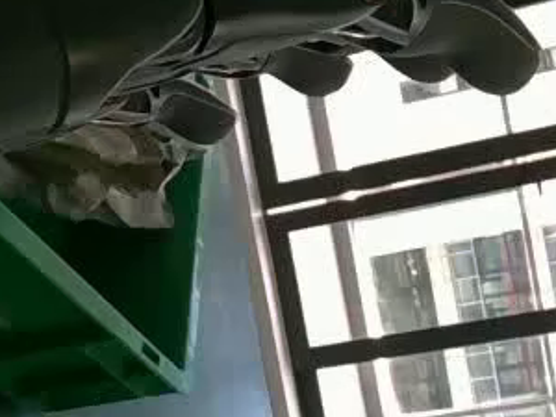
depth reading for point (x=273, y=110) = 2.5 meters
true distance point (x=277, y=277) to point (x=273, y=110) = 0.5 meters
point (x=277, y=277) z distance from camera = 2.5 meters
distance camera to point (x=399, y=97) = 2.4 meters
